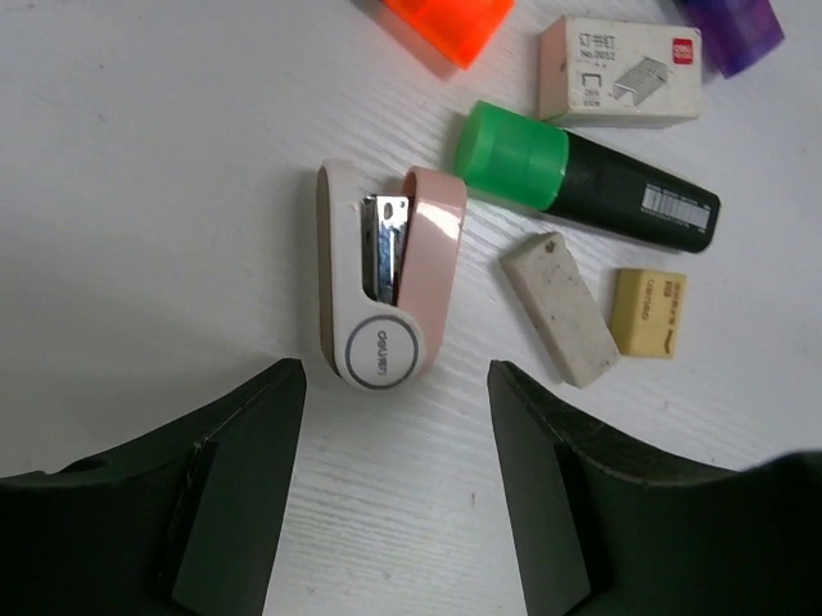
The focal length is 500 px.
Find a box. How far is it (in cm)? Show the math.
Pixel: (609, 73)
Edge pixels: (539, 70), (701, 74)
Size in the image = √((701 - 539)² + (74 - 70)²) = 162 px
Actual size ≈ 5.7 cm
Distance from the camera = focal length · actual size / size in the image = 500 · 5.7 / 162 = 17.6 cm
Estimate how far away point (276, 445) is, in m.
0.12
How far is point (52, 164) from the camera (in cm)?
13.2
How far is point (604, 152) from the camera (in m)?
0.17
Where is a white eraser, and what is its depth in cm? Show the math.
Pixel: (555, 295)
Edge pixels: (527, 241), (598, 376)
Size in the image = √((598 - 527)² + (376 - 241)²) = 153 px
Actual size ≈ 5.6 cm
Distance from the camera = focal length · actual size / size in the image = 500 · 5.6 / 153 = 18.3 cm
